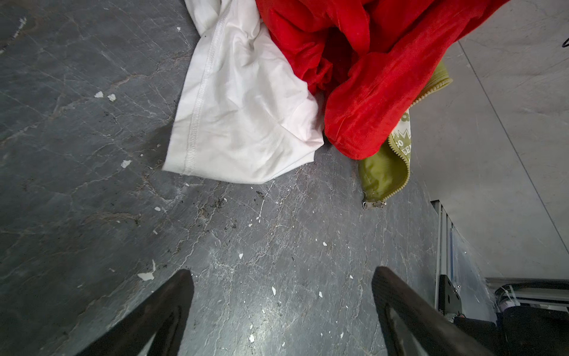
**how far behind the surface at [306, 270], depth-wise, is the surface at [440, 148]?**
0.293m.

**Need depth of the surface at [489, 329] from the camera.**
0.296m.

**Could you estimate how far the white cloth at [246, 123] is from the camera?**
0.204m.

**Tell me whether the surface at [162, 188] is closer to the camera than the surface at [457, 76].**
Yep.

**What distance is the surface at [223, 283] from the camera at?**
0.161m.

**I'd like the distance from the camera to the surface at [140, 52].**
0.179m.

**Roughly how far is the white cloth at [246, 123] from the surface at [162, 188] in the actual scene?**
0.094m.

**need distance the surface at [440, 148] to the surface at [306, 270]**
0.498m.

